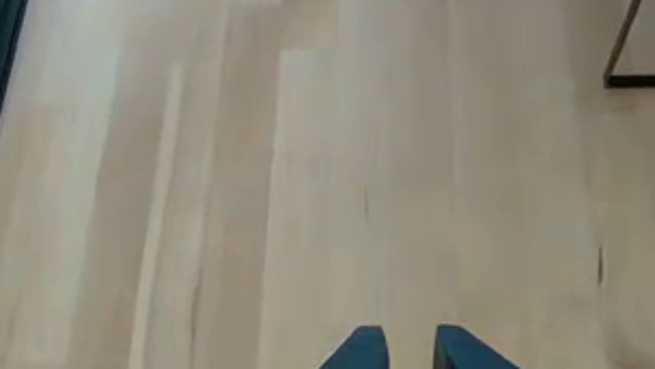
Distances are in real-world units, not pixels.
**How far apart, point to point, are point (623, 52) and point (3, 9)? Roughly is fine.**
Best guess: 21 in.

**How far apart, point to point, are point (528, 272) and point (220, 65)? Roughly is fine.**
Best guess: 12 in.

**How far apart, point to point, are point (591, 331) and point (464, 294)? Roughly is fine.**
Best guess: 3 in.

